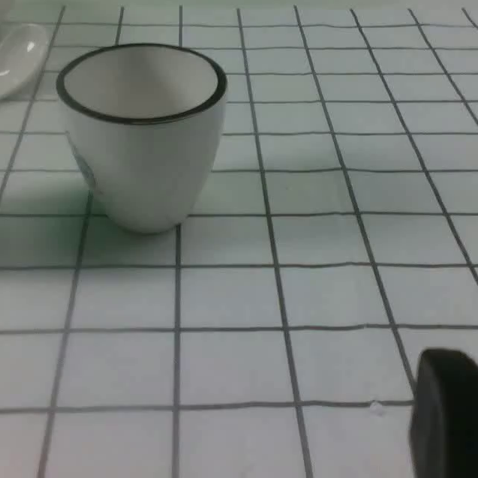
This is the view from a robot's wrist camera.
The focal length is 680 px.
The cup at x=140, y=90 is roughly 6.8 centimeters across.
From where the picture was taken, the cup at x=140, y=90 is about 34.5 centimeters away.
